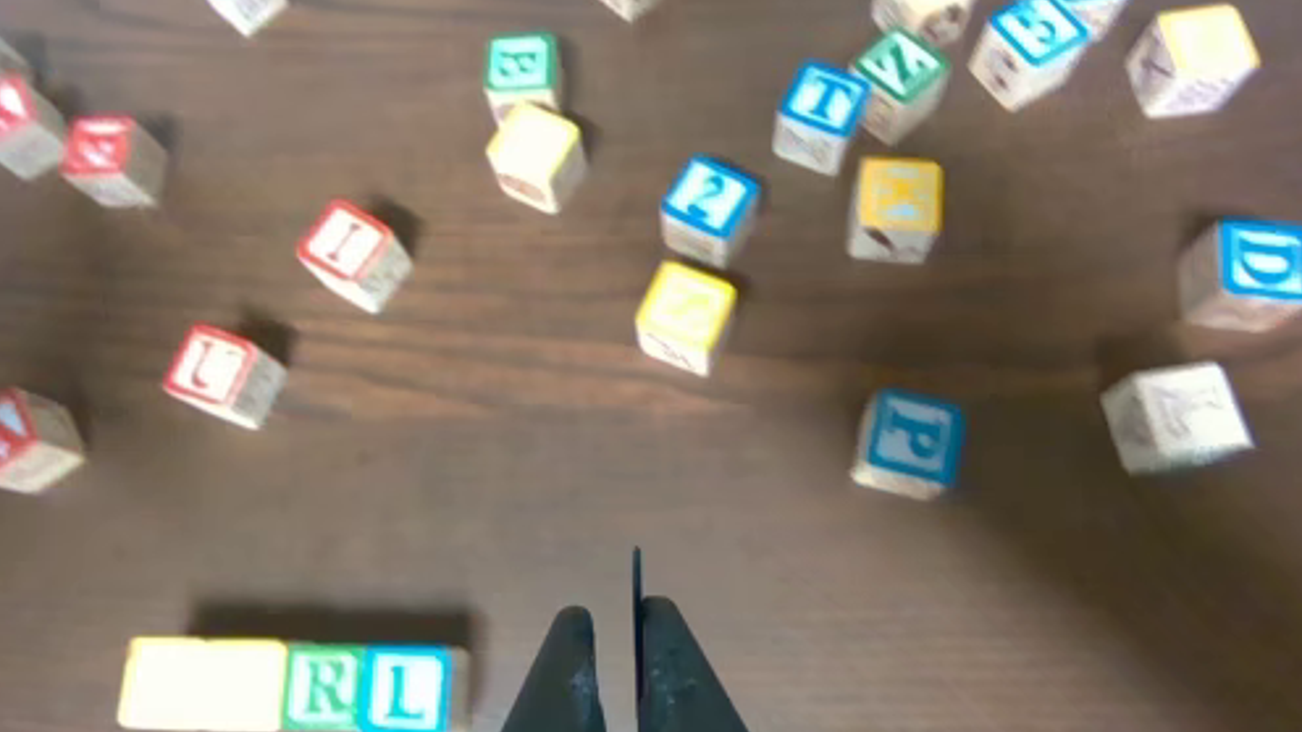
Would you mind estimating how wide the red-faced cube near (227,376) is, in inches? It measures about 1.7 in.
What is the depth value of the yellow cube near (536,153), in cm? It's roughly 36.1 cm from the lens.
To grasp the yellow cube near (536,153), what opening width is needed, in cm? About 4.2 cm across.
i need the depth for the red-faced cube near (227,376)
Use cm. Depth: 34.4 cm.
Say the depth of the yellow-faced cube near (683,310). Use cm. Looks like 32.9 cm.
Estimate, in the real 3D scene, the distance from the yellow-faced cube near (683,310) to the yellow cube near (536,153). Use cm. 9.6 cm
